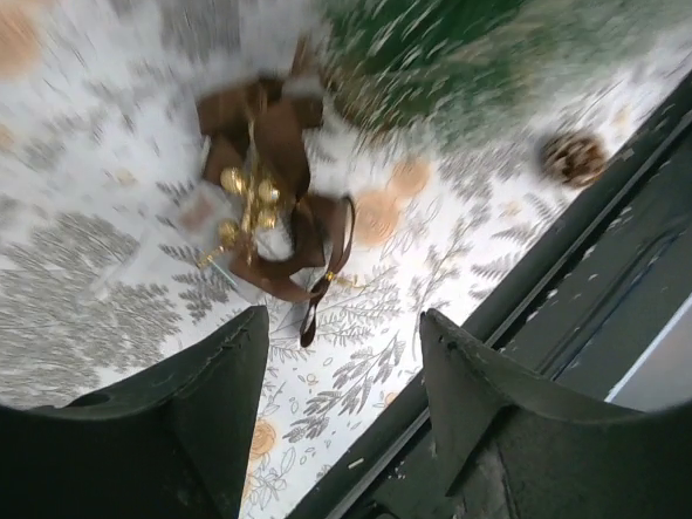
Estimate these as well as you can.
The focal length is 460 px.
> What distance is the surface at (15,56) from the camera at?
247 millimetres or so.
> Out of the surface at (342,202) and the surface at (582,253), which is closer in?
That would be the surface at (342,202).
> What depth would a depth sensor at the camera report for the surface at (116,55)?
Maybe 261 millimetres.
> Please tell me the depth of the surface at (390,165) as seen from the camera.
Somewhere near 321 millimetres.
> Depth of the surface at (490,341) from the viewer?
That's 371 millimetres.
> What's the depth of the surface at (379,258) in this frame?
328 millimetres or so.
